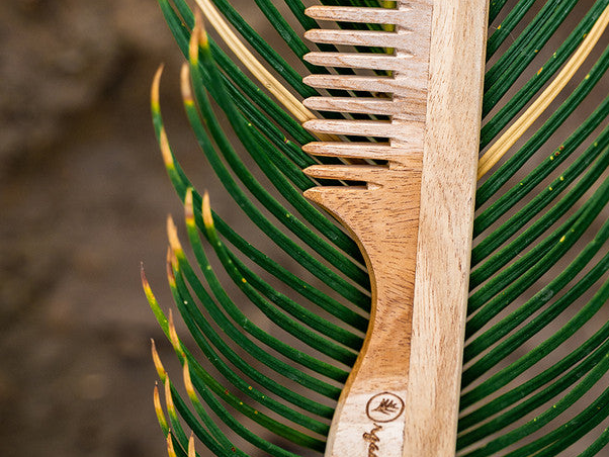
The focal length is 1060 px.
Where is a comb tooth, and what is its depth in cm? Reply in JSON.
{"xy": [357, 61], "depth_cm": 28.6}
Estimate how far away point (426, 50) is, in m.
0.29
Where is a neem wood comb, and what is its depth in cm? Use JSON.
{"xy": [406, 152], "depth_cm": 28.7}
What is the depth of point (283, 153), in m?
0.29
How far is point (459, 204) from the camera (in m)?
0.29
